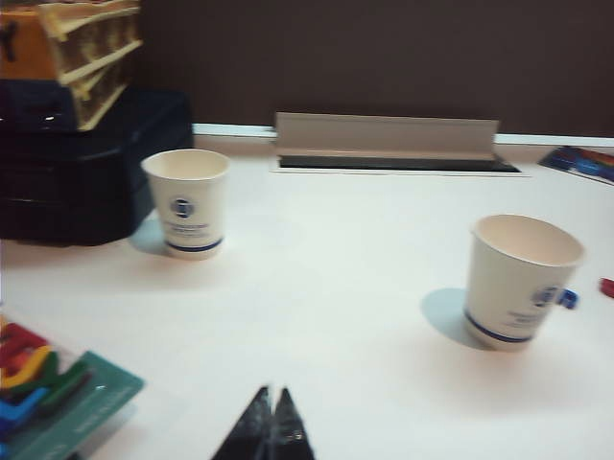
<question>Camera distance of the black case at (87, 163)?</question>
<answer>37.2 centimeters</answer>
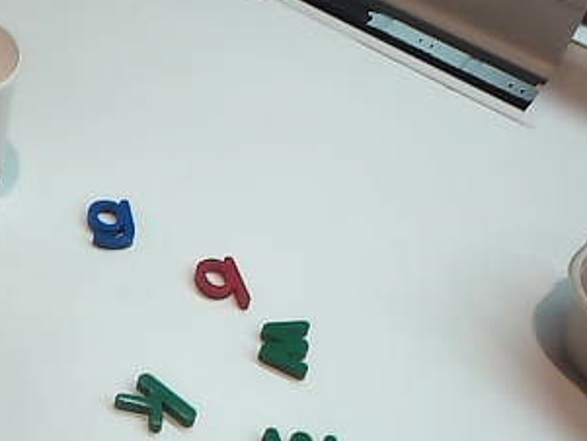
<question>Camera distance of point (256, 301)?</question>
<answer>44.2 centimeters</answer>
